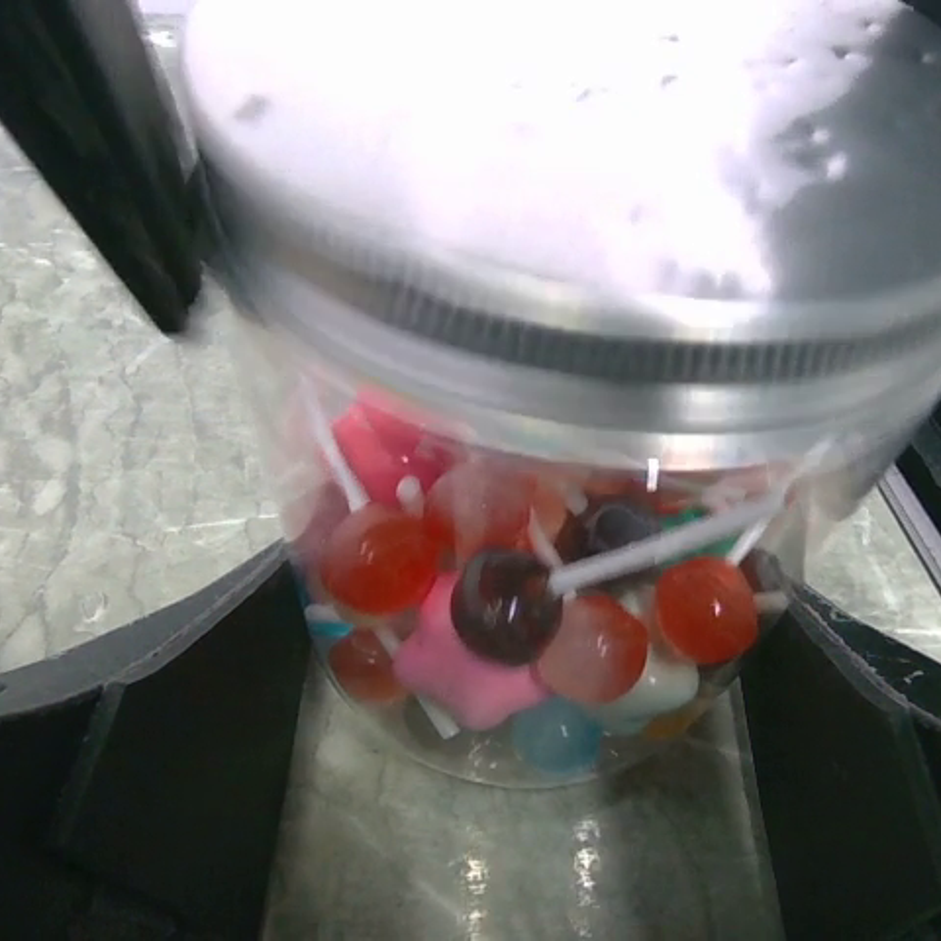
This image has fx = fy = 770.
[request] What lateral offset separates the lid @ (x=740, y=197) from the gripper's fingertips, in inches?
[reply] Right: 0.8 inches
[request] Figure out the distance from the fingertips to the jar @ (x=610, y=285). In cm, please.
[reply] Around 9.4 centimetres
